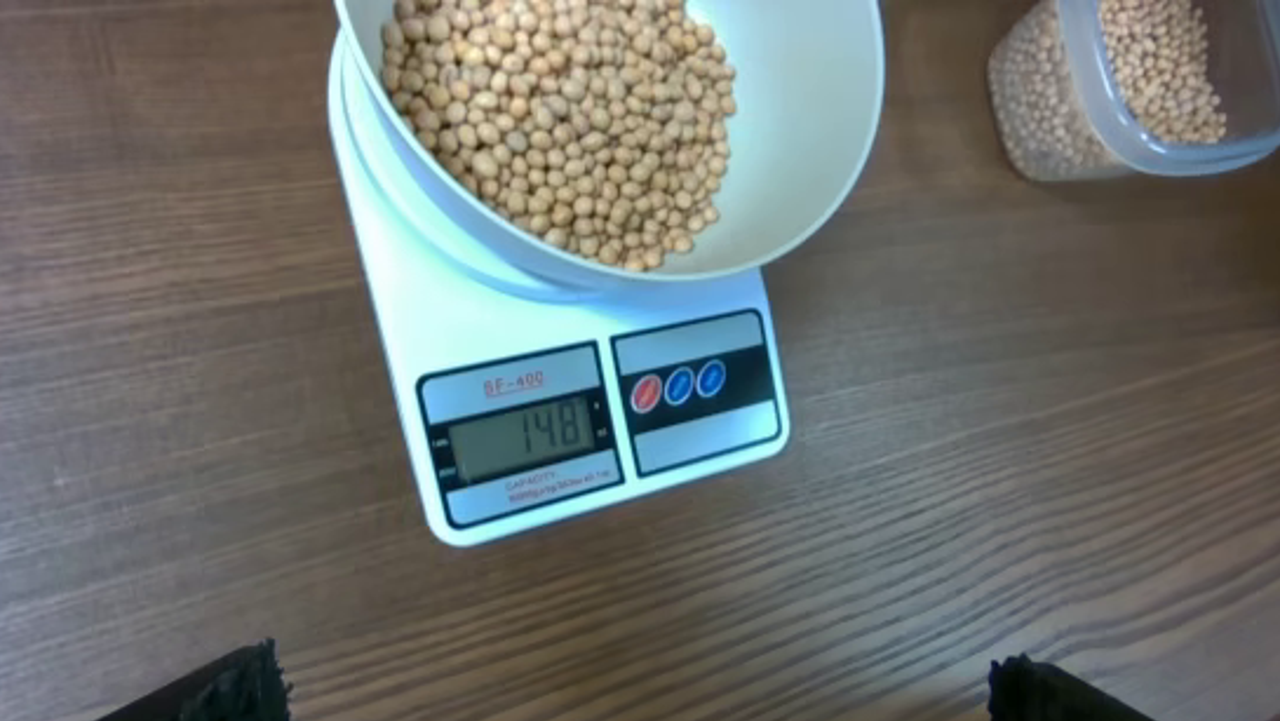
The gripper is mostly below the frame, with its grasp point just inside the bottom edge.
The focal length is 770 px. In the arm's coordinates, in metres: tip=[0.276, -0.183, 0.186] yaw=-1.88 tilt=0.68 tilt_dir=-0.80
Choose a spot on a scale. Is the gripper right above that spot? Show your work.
Scale: pixel (585, 395)
Spot straight below the gripper: (457, 581)
Offset right in the picture: about 0.042 m
Offset up in the picture: about 0.069 m
Picture right, in the arm's axes = (cos(yaw), sin(yaw)) = (cos(-1.88), sin(-1.88)) = (-0.304, -0.953)
Picture up, in the arm's axes = (-sin(yaw), cos(yaw)) = (0.953, -0.304)
Move = offset right * picture right + offset up * picture up = 0.042 * (-0.304, -0.953) + 0.069 * (0.953, -0.304) = (0.053, -0.061) m
Goal = tip + move = (0.276, -0.183) + (0.053, -0.061) = (0.329, -0.244) m
Distance to move = sqrt(0.053^2 + (-0.061)^2) = 0.081 m
Lined up (within 0.02 m)? 0.081 >= 0.02, so no
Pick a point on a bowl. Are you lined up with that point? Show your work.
Bowl: pixel (804, 45)
Spot straight below the gripper: (457, 581)
Offset right in the picture: about 0.102 m
Offset up in the picture: about 0.190 m
Picture right, in the arm's axes = (cos(yaw), sin(yaw)) = (cos(-1.88), sin(-1.88)) = (-0.304, -0.953)
Picture up, in the arm's axes = (-sin(yaw), cos(yaw)) = (0.953, -0.304)
Move = offset right * picture right + offset up * picture up = 0.102 * (-0.304, -0.953) + 0.190 * (0.953, -0.304) = (0.150, -0.155) m
Goal = tip + move = (0.276, -0.183) + (0.150, -0.155) = (0.426, -0.338) m
Distance to move = sqrt(0.150^2 + (-0.155)^2) = 0.216 m
Lined up (within 0.02 m)? 0.216 >= 0.02, so no
